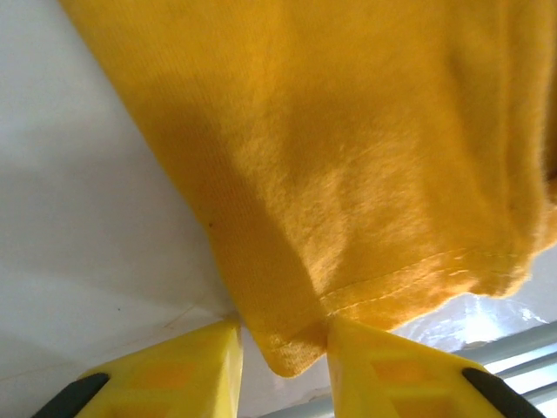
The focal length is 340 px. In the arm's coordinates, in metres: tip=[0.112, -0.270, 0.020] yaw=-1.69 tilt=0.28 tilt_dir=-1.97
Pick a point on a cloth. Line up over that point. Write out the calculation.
Cloth: pixel (352, 145)
Spot straight below the gripper: (283, 331)
Offset right in the picture: about 0.017 m
Offset up in the picture: about 0.051 m
Picture right, in the arm's axes = (cos(yaw), sin(yaw)) = (cos(-1.69), sin(-1.69)) = (-0.119, -0.993)
Picture up, in the arm's axes = (-sin(yaw), cos(yaw)) = (0.993, -0.119)
Move = offset right * picture right + offset up * picture up = 0.017 * (-0.119, -0.993) + 0.051 * (0.993, -0.119) = (0.049, -0.023) m
Target = tip + move = (0.112, -0.270) + (0.049, -0.023) = (0.161, -0.293) m
Distance to move = sqrt(0.049^2 + (-0.023)^2) = 0.054 m
Already lined up (within 0.02 m)? 0.054 >= 0.02, so no
